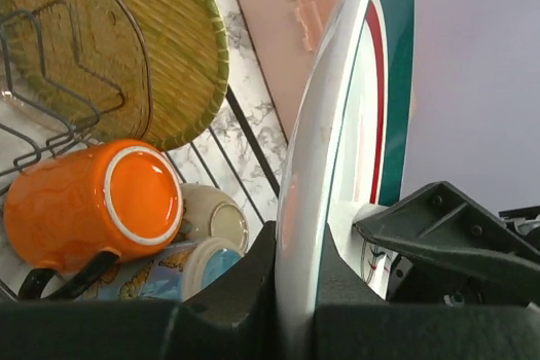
> A person stands in front of the camera, facing it. Which of their hands, left or right, is farther from the orange mug?
Left.
> If every pixel's y were replaced by height minus y, which side would the orange mug land on, left or right?
Left.
> Viewed in portrait after an anticlockwise quarter-turn, does the rack at <70, 136> lie toward the bottom or top?
Bottom.
